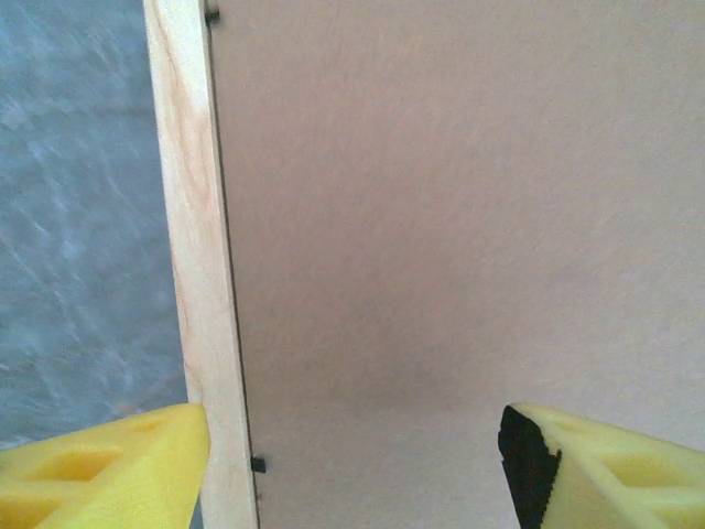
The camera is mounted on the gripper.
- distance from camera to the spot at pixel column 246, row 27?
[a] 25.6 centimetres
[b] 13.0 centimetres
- [b]
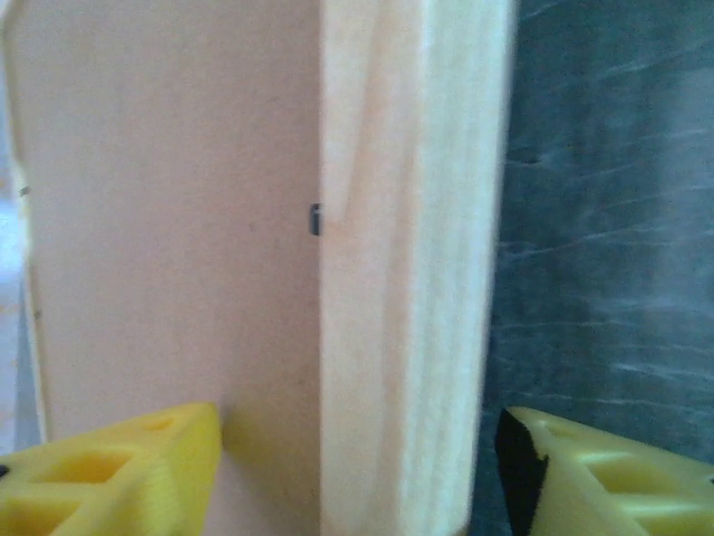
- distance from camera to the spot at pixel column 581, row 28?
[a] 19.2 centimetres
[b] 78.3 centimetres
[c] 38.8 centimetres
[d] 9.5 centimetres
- [d]
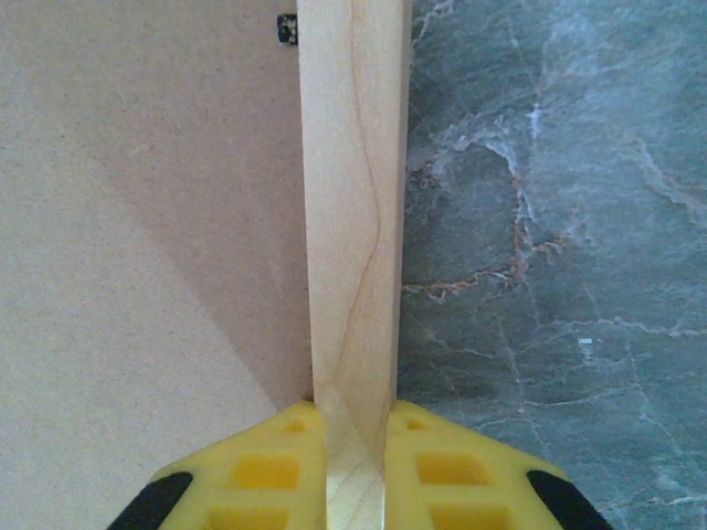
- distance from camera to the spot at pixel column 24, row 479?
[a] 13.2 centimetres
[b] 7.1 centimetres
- [a]
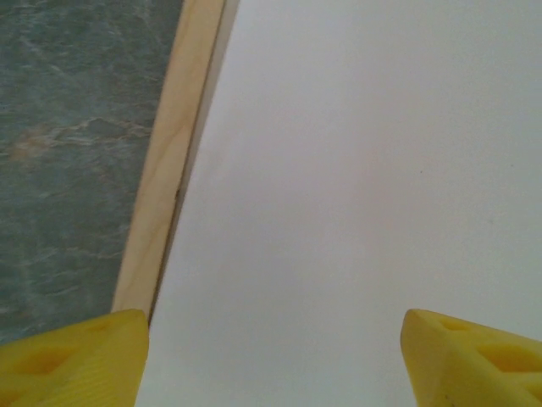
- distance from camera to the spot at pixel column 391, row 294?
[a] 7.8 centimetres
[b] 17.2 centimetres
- [b]
